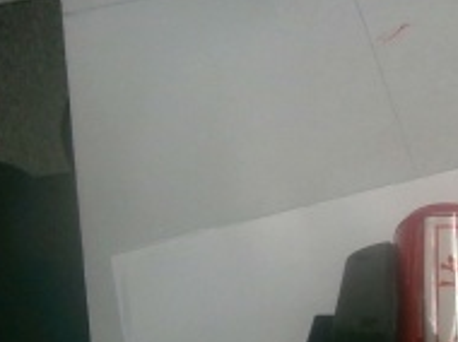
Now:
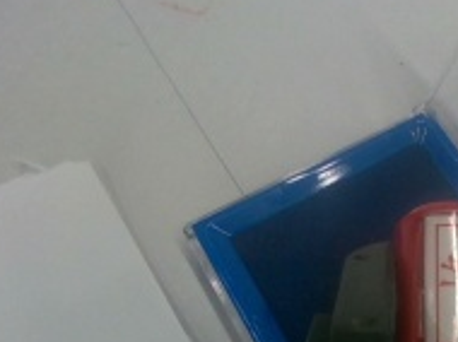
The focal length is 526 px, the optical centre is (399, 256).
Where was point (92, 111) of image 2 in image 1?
out of view
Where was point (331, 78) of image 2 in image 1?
out of view
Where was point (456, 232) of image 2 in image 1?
moved
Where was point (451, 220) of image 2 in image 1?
moved
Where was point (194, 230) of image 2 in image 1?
out of view
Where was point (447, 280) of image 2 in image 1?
moved
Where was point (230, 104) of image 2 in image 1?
out of view
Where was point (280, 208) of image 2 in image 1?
out of view
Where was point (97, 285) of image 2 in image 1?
out of view
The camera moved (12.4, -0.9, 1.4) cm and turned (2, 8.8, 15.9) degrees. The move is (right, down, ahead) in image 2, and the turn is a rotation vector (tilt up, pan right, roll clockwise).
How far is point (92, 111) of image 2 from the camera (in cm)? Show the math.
Same point in image 1: out of view, so can't triangulate
Depth ≈ 18.2 cm
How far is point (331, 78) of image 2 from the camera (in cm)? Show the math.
Same point in image 1: out of view, so can't triangulate
Depth ≈ 19.4 cm
